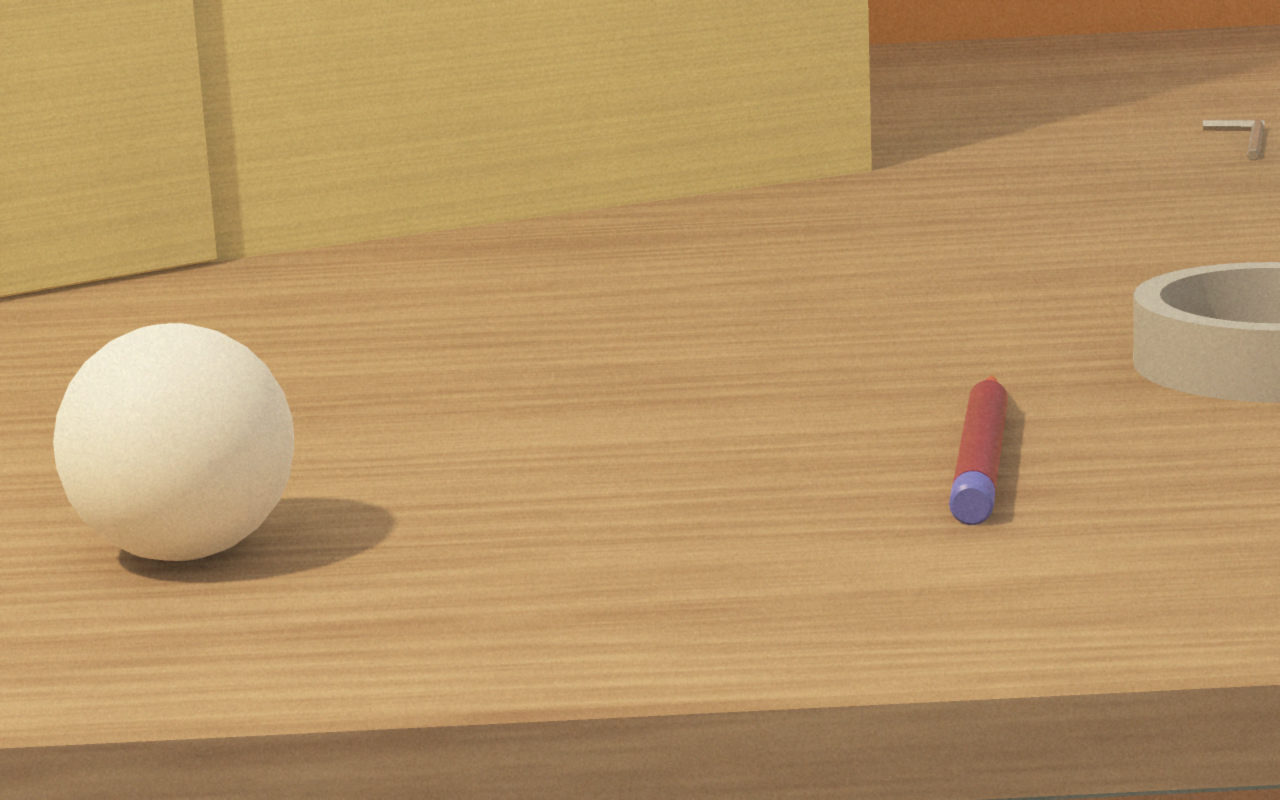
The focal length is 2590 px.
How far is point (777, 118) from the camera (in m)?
1.194
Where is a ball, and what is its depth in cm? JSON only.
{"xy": [174, 442], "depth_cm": 69.8}
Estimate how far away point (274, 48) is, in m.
1.089
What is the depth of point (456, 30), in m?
1.120
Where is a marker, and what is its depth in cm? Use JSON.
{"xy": [979, 453], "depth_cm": 75.6}
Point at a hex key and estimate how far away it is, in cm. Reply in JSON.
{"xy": [1240, 126], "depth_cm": 127.3}
